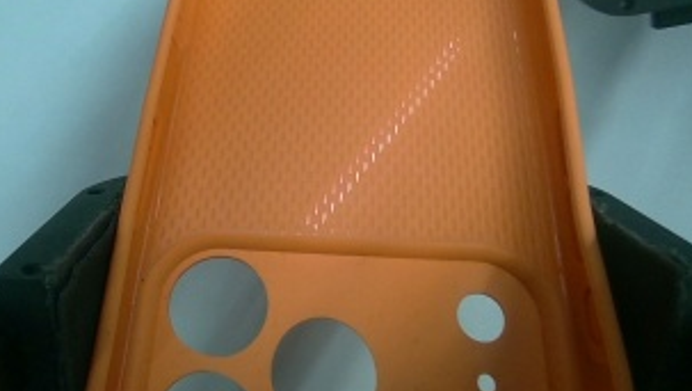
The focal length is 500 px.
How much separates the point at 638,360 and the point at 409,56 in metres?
0.060

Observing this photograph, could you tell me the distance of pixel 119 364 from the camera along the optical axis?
72 millimetres

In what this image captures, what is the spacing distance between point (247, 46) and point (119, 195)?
0.120 ft

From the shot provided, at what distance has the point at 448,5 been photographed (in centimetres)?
9.9

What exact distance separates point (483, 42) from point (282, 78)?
0.128 ft

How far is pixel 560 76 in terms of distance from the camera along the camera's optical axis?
89mm

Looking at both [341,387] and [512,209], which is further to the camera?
[341,387]

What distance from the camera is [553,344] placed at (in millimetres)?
80

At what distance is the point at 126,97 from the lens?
165 mm

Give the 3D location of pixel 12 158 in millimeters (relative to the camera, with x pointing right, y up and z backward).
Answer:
(-112, 12, -154)

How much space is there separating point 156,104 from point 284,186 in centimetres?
2.6

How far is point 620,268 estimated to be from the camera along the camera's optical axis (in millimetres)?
78

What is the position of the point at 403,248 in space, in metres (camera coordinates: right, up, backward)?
(0.009, -0.008, -0.083)

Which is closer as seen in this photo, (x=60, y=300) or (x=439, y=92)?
(x=60, y=300)

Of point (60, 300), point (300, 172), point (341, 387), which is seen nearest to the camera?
point (60, 300)

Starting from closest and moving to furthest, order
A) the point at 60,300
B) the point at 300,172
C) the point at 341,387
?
the point at 60,300
the point at 300,172
the point at 341,387

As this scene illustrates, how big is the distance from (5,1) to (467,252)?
0.608 ft

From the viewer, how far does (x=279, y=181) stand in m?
0.084

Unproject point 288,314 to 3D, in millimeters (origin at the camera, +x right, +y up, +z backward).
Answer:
(-9, -18, -78)

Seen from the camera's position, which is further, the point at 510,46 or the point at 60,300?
the point at 510,46

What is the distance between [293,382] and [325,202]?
0.292 feet

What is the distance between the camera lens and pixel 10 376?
62 mm

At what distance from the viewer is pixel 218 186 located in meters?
0.083
